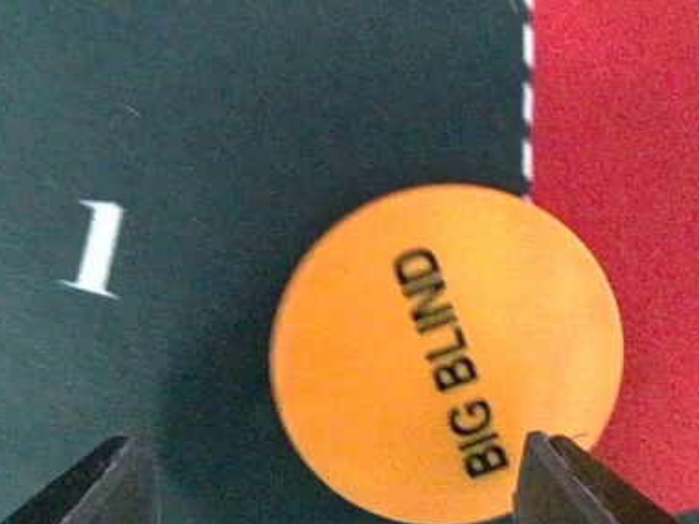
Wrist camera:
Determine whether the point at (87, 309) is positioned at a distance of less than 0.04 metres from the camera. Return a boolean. false
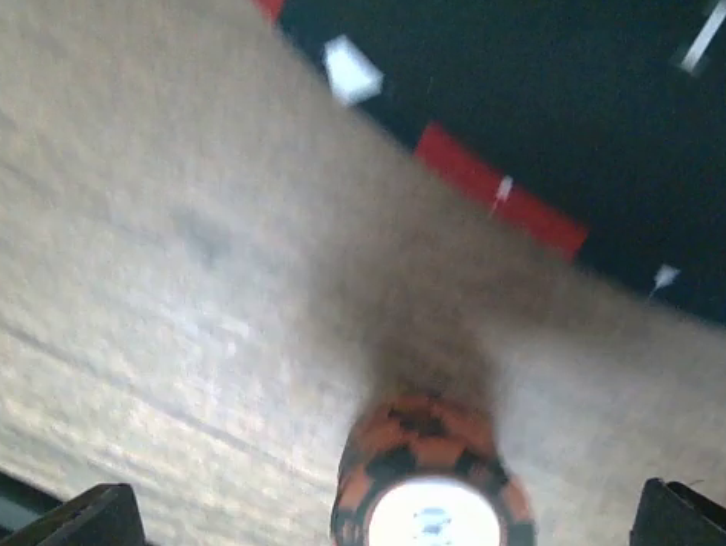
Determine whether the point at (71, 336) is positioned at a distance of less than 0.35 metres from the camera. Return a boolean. true
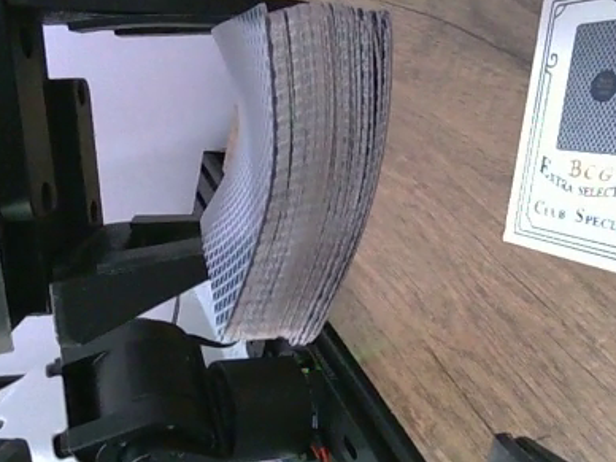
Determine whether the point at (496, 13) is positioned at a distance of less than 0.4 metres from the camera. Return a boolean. true
